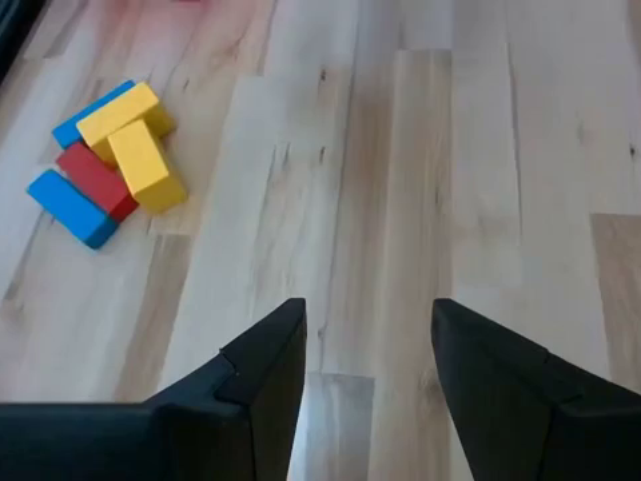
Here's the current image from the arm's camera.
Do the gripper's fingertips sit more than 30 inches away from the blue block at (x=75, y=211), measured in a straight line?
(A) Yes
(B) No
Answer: (B) No
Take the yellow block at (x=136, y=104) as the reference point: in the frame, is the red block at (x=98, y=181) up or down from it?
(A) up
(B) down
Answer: (B) down
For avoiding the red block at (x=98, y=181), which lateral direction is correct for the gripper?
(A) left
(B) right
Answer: (B) right
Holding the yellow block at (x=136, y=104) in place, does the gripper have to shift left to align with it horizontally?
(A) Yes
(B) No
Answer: (A) Yes
